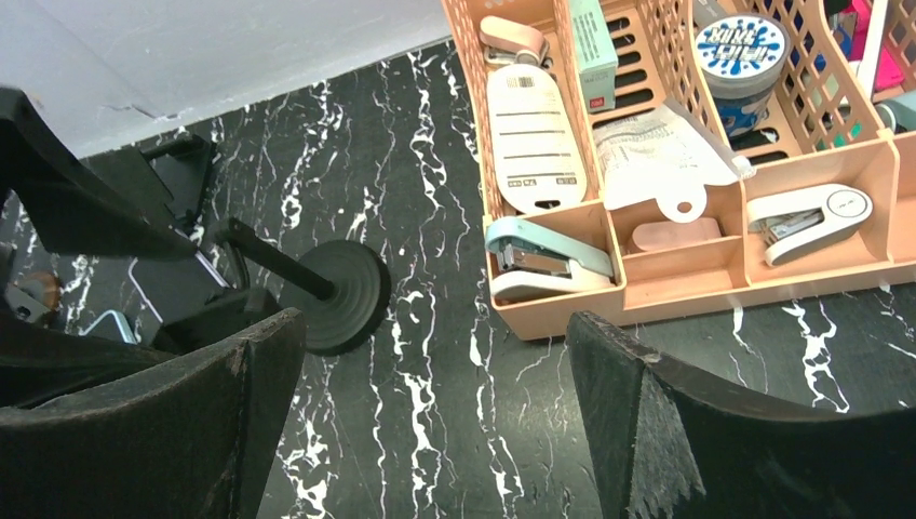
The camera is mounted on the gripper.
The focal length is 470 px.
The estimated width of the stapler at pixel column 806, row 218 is 4.0 centimetres.
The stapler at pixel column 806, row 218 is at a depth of 30.4 centimetres.
